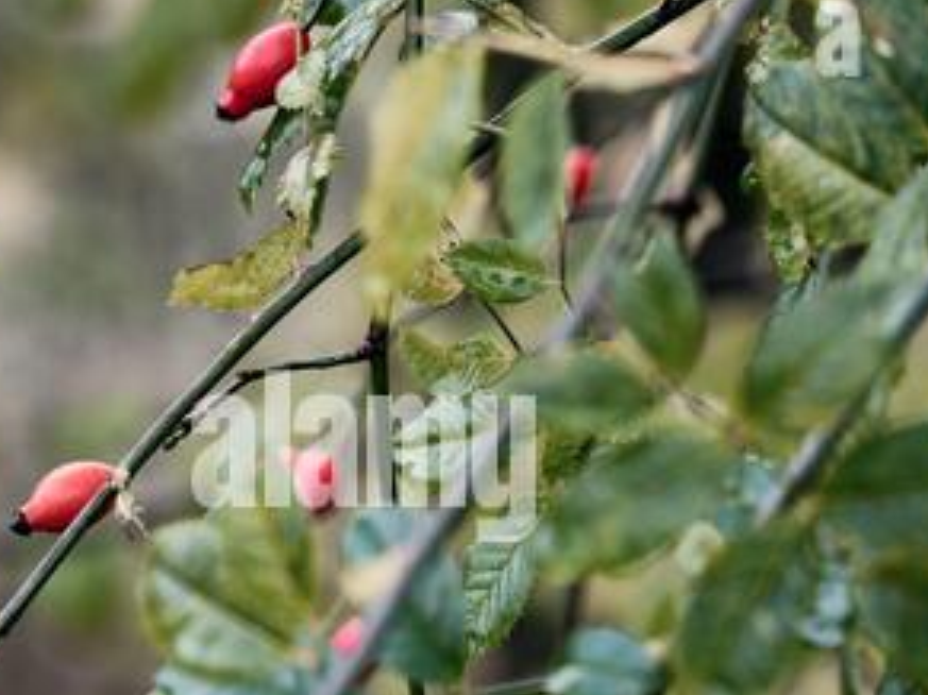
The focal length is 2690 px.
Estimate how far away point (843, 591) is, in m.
0.33
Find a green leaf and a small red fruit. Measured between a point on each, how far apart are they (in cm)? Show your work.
Green leaf: at (416, 164), depth ≈ 33.3 cm
Small red fruit: at (62, 498), depth ≈ 47.8 cm
Gap in the image plane ≈ 7.3 cm
Depth gap = 47.8 − 33.3 = 14.5 cm
Distance = √(gap in the image plane² + depth gap²) = √(7.3² + 14.5²) = 16.2 cm
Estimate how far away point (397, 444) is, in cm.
41.6
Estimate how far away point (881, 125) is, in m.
0.38
